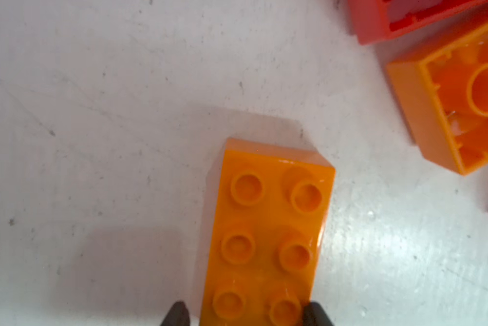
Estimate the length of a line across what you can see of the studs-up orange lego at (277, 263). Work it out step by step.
Actual span ≈ 3.0 cm
Opposite edges: (209, 252), (315, 270)
Span in pixels = sqrt((315 - 209)^2 + (270 - 252)^2) = 108 px
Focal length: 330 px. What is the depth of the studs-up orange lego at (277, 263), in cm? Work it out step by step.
Depth = focal length * actual span / span in pixels = 330 * 3.0 / 108 = 9.2 cm
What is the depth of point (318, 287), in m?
0.117
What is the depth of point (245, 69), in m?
0.104
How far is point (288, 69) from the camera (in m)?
0.104
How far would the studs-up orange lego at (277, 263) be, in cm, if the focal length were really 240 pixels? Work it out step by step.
Depth = focal length * actual span / span in pixels = 240 * 3.0 / 108 = 6.7 cm
